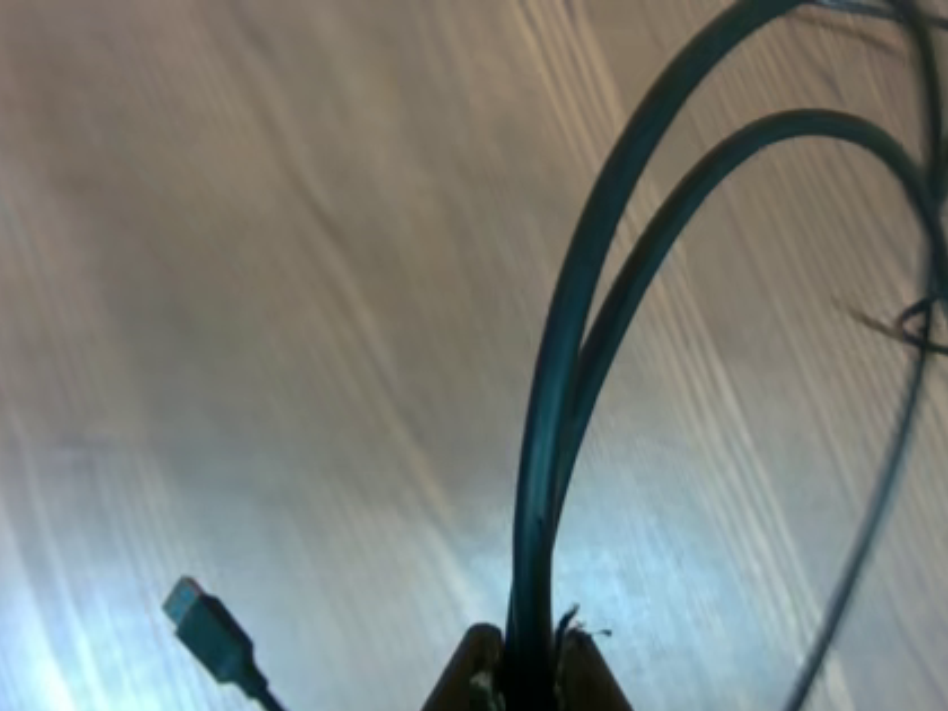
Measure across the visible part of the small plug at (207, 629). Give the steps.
Actual span ~ 6.8 cm
Edge pixels: (175, 590), (261, 694)
Span in pixels = sqrt((261 - 175)**2 + (694 - 590)**2) = 135 px
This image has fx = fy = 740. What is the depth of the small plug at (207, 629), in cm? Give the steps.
Depth = focal length * actual span / span in pixels = 740 * 6.8 / 135 = 37.3 cm
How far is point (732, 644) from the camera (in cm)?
39.2
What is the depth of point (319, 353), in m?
0.379
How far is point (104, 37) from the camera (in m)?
0.376
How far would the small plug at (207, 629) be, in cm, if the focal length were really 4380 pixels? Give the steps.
Depth = focal length * actual span / span in pixels = 4380 * 6.8 / 135 = 220.6 cm
